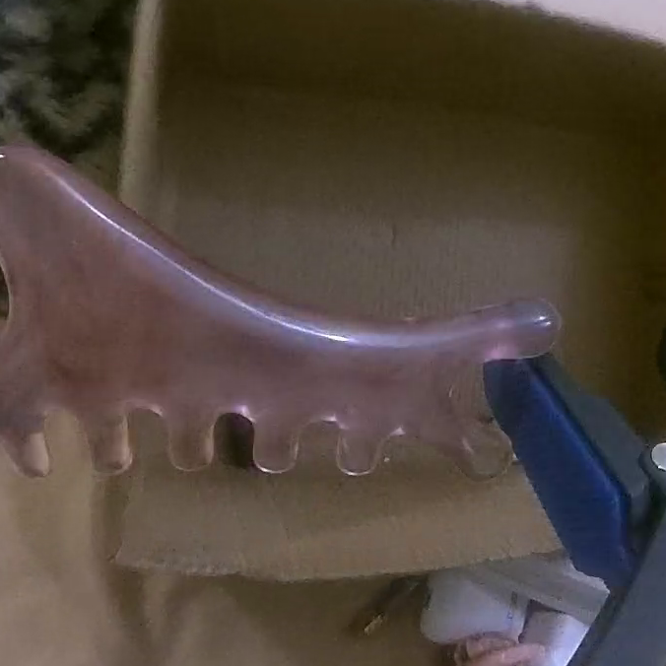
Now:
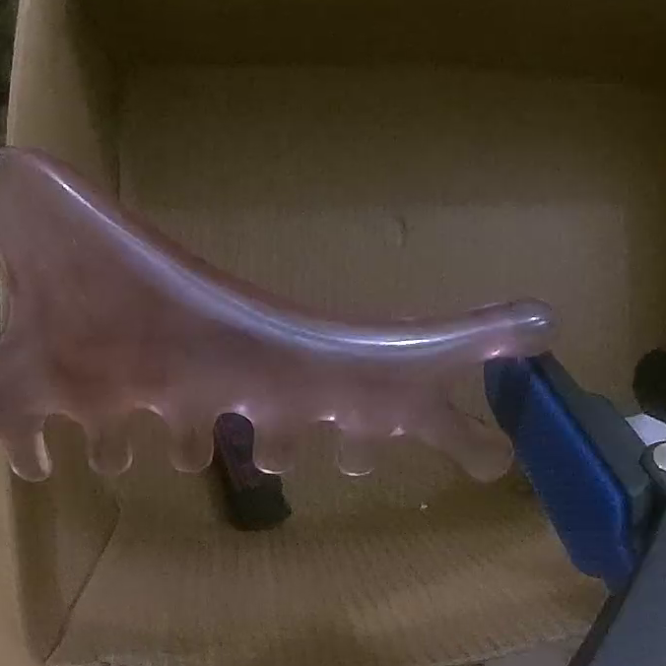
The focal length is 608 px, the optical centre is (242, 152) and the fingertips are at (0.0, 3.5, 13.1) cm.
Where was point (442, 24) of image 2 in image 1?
[448, 66]
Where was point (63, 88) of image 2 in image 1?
[153, 96]
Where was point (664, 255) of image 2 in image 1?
[607, 277]
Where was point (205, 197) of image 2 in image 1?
[235, 191]
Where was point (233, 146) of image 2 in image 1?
[261, 150]
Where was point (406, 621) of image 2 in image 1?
[383, 537]
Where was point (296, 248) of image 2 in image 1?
[308, 243]
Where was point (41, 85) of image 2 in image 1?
[150, 99]
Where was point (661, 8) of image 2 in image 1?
[628, 78]
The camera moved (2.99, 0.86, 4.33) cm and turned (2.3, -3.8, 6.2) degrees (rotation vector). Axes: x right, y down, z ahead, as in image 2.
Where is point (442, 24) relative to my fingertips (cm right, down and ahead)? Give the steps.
In image 1: (448, 66)
Lens distortion: small
With the camera's turn undone = (448, 66) rotated by (-2.3, 3.8, -6.2) degrees = (483, 65)
Disparity in x = 483 - 442 = 41 px
Pixels from centre = 483 - 242 = 241 px
Depth = (focal length * move right - pixels from centre * move ahead) / disparity = (608 * 2.99 - 241 * 4.33) / 41 = (1817.92 - 1043.53) / 41 = 774.39 / 41 = 18.9 cm
Right of the camera: about 6.6 cm
Down from the camera: about -4.2 cm
Offset = (right, down, depth) - fingertips = (6.6, -4.2, 18.9) - (0.0, 3.5, 13.1) = (6.6, -7.7, 5.8) cm
Between the fingers? no
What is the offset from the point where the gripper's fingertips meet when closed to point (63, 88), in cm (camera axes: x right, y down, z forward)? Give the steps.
In image 1: (153, 96)
Lens distortion: small
With the camera's turn undone = (153, 96) rotated by (-2.3, 3.8, -6.2) degrees = (190, 128)
Disparity in x = 190 - 63 = 127 px
Pixels from centre = 190 - 242 = -52 px
Depth = (focal length * move right - pixels from centre * move ahead) / disparity = (608 * 2.99 - (-52) * 4.33) / 127 = (1817.92 - (-225.16)) / 127 = 2043.08 / 127 = 16.1 cm
Right of the camera: about -4.9 cm
Down from the camera: about -1.8 cm
Offset = (right, down, depth) - fingertips = (-4.9, -1.8, 16.1) - (0.0, 3.5, 13.1) = (-4.9, -5.3, 3.0) cm
Between the fingers? no
